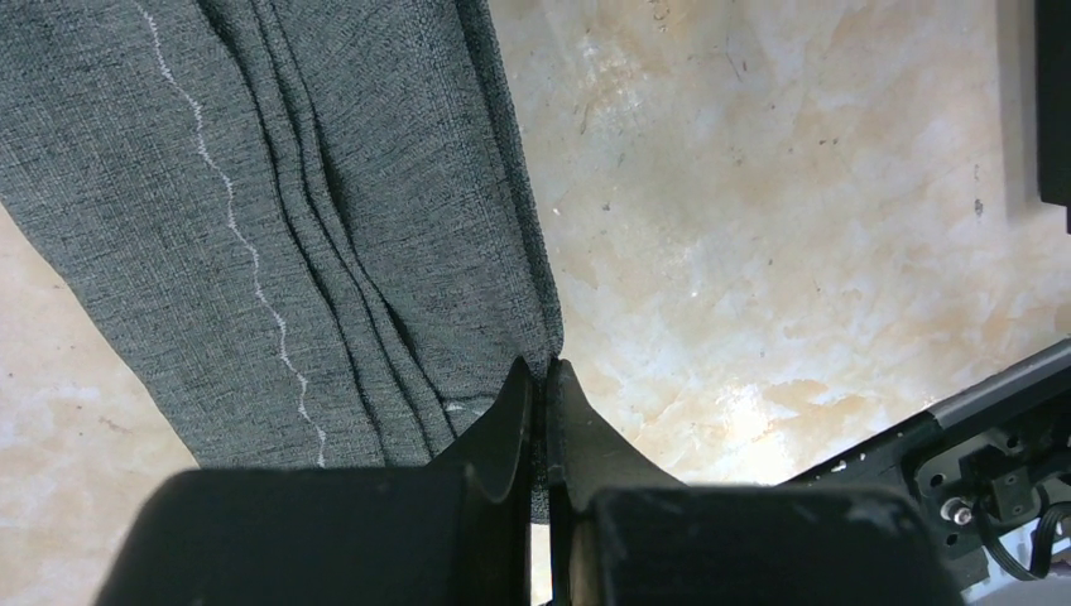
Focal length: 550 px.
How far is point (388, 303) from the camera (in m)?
0.194
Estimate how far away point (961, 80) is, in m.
0.205
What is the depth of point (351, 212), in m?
0.183
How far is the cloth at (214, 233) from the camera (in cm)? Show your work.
Real size ~ 16.1 cm
Endpoints: (24, 233), (539, 233)
Apparent size = 539 - 24 = 515 px
Depth = focal length * real size / apparent size = 550 * 16.1 / 515 = 17.2 cm
